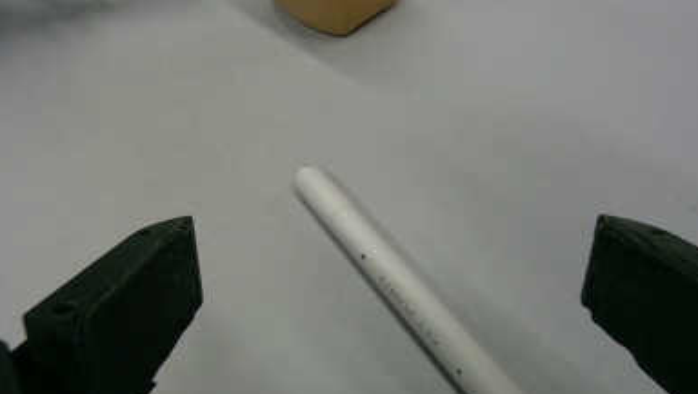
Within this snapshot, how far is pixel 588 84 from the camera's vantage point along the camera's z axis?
0.602 feet

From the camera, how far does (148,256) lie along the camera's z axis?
0.071 m

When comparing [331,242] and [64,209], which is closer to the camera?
[331,242]

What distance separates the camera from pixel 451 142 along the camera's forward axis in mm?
174

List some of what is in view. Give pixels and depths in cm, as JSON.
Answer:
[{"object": "white pen", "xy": [397, 284], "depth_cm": 13.1}, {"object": "cup", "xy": [337, 2], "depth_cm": 20.2}]

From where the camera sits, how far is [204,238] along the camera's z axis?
0.161 meters

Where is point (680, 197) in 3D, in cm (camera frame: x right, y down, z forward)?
(12.7, 0.0, 14.8)

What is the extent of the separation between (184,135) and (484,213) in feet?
0.474

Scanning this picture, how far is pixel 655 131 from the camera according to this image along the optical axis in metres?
0.165

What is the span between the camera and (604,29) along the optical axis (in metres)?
0.202

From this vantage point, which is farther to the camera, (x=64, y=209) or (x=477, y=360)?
(x=64, y=209)

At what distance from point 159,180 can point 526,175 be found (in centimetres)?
16.0

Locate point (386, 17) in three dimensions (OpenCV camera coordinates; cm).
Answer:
(2.2, -10.4, 22.7)

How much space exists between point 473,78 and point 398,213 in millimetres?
84

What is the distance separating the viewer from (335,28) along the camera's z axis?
215 mm

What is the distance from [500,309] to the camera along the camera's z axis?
0.437 ft

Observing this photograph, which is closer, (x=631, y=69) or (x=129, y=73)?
(x=631, y=69)
